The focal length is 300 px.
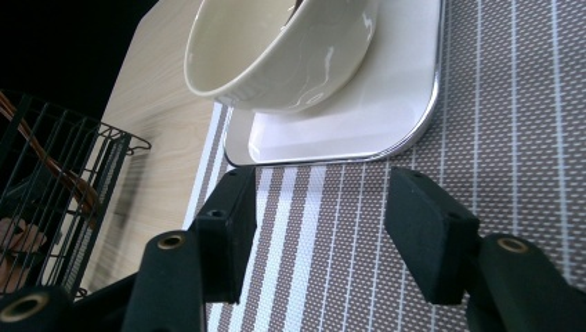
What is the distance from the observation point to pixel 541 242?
10.0cm

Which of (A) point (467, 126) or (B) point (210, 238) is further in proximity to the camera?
(A) point (467, 126)

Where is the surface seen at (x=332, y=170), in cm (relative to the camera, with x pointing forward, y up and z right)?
(16.9, -0.3, 2.2)

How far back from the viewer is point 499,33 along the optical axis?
130mm

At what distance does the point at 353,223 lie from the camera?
150 millimetres

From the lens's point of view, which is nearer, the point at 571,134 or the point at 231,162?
the point at 571,134

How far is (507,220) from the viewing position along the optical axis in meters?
0.11

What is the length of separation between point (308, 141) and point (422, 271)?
0.12 m

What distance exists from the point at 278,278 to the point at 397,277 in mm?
71

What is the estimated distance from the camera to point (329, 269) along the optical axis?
0.15 m

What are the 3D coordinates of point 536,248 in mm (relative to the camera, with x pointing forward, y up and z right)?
(63, -18, 52)

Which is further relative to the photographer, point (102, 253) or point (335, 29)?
point (102, 253)

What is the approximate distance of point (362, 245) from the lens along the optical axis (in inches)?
5.63

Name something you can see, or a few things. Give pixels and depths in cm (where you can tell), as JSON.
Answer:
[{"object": "bowl", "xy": [277, 56], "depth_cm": 12.2}, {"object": "plate", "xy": [360, 118], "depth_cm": 16.4}, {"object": "basket", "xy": [55, 180]}]

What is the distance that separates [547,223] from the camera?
10.0 cm

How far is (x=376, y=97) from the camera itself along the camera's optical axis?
6.34 inches

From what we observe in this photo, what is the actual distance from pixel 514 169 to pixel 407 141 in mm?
40

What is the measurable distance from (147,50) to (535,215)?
0.64m
